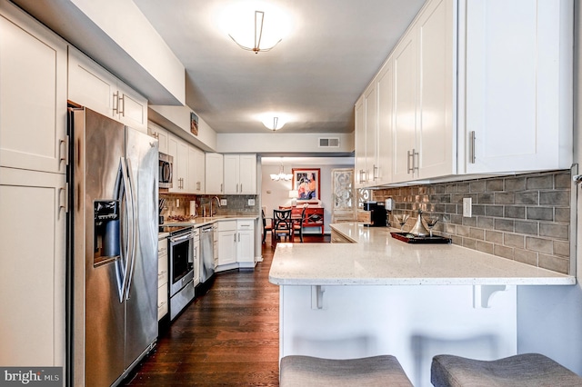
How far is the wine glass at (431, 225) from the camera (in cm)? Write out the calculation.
Endpoints: (430, 213), (430, 237)
Real size: about 18.1 cm
Apparent size = 237 - 213 = 24 px
Focal length: about 300 px
Depth = focal length * real size / apparent size = 300 * 18.1 / 24 = 226.2 cm
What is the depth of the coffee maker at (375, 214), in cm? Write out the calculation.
Endpoints: (375, 201), (375, 226)
Real size: about 29.1 cm
Apparent size = 226 - 201 = 25 px
Depth = focal length * real size / apparent size = 300 * 29.1 / 25 = 349.2 cm
